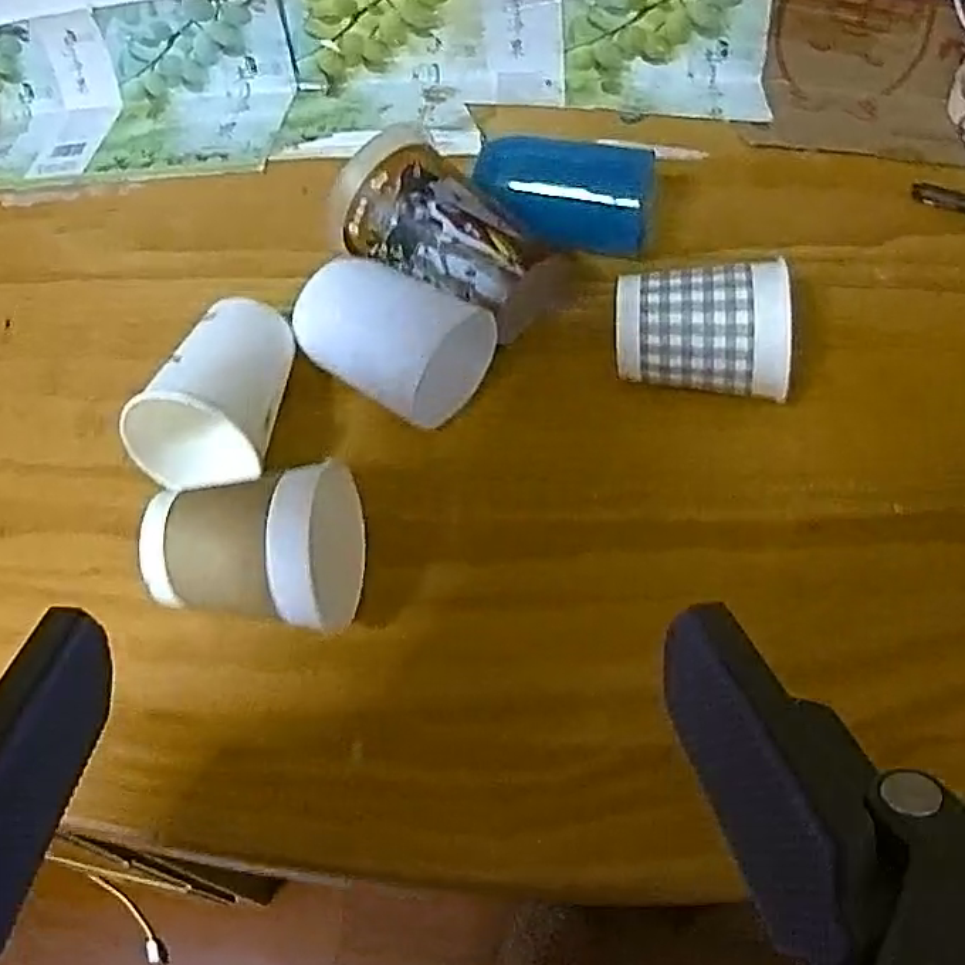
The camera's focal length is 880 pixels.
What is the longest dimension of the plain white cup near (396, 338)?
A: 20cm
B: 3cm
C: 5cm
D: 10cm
D
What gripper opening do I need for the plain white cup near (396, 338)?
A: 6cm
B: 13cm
A
